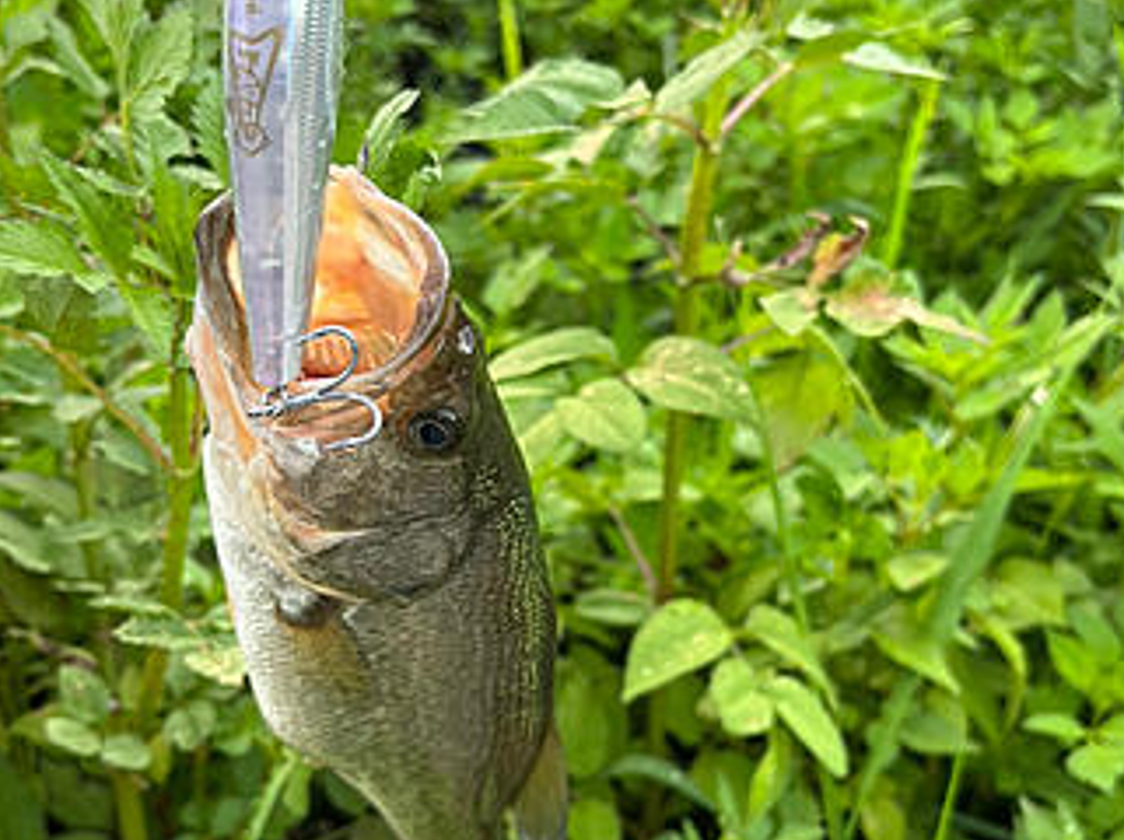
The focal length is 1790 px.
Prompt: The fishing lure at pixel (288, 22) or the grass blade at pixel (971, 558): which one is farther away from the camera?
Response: The grass blade is more distant.

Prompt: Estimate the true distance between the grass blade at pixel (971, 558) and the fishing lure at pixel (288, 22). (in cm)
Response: Best guess: 24.0 cm.

